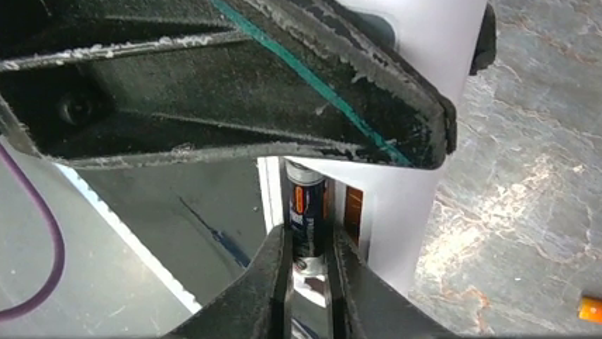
the orange battery at (597, 311) lateral side ... Right.
measured fingertip distance to the dark grey battery at (307, 182) ... 0.025 m.
